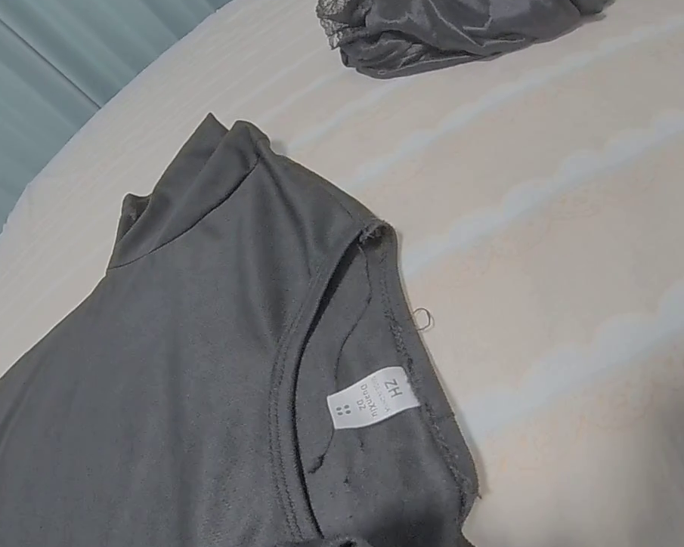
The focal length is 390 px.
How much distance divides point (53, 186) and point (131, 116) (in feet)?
1.057

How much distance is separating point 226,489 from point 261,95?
0.369 m

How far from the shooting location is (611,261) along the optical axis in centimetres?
13.9

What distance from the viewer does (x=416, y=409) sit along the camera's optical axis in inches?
5.16

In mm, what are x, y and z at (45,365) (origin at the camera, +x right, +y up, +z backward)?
(-274, -76, -295)

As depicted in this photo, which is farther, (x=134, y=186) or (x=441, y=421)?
(x=134, y=186)

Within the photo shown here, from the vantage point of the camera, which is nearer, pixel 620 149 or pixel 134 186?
pixel 620 149

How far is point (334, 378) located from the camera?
159mm

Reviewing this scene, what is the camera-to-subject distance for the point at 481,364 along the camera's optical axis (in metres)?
0.139

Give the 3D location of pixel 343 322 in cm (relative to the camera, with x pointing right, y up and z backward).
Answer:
(0.1, -2.2, -17.6)

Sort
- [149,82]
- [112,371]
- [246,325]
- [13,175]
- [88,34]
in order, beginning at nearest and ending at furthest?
[246,325] → [112,371] → [149,82] → [88,34] → [13,175]

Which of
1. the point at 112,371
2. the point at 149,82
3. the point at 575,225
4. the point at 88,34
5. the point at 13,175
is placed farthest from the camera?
the point at 13,175

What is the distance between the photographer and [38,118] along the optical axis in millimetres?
1289

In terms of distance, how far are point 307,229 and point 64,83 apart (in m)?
1.612

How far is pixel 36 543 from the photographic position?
0.171 meters

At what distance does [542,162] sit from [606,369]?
0.343ft

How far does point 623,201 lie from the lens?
0.151 metres

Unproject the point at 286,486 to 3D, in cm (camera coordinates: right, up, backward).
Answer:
(-2.0, -8.2, -13.6)

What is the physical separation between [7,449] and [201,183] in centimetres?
29.9

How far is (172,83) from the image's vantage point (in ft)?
2.229

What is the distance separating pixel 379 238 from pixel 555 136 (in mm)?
104

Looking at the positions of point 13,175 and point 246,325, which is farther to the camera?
point 13,175

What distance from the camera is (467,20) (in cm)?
24.8
